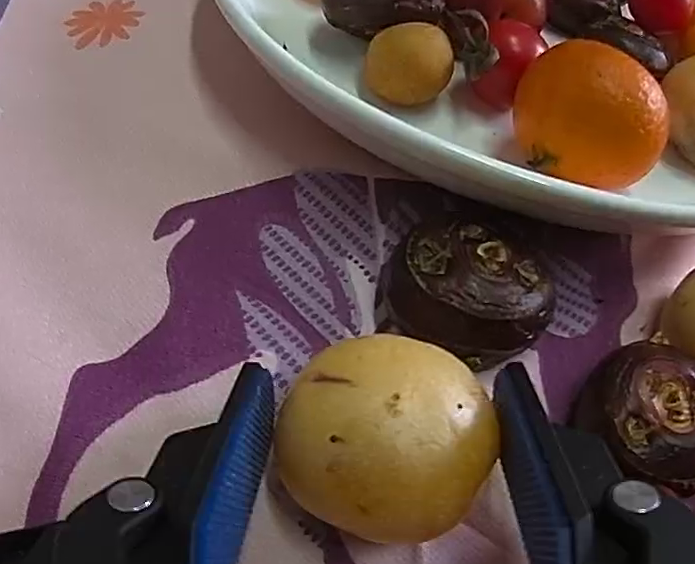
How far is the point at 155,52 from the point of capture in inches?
8.00

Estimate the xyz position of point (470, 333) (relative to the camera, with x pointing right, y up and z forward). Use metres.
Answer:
(0.028, -0.012, 0.138)

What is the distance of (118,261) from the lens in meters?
0.153

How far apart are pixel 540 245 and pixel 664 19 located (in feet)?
0.404

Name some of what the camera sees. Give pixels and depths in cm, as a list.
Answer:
- round yellow fruit [387,438]: 10.4 cm

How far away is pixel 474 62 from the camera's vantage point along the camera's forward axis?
179 mm

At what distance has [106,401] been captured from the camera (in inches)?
5.18

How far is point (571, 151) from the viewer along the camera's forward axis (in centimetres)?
15.6

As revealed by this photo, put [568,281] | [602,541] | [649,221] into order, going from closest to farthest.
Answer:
[602,541], [649,221], [568,281]

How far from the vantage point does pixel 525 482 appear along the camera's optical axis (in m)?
0.096

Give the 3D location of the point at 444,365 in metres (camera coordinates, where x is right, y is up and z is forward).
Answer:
(0.018, -0.016, 0.113)

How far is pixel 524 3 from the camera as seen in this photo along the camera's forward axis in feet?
0.630

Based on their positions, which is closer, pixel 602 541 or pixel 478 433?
pixel 602 541

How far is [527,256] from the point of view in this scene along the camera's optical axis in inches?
5.84

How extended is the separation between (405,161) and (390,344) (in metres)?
0.057

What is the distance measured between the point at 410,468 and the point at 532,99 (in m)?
0.106

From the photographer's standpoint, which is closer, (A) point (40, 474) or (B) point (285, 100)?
(A) point (40, 474)

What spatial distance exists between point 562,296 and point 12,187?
0.163m
